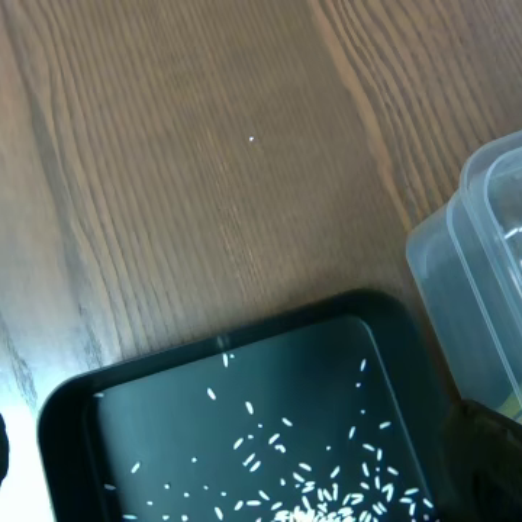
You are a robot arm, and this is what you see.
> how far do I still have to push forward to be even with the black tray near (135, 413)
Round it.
12cm
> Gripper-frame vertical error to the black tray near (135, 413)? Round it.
12cm down
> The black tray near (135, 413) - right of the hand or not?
No
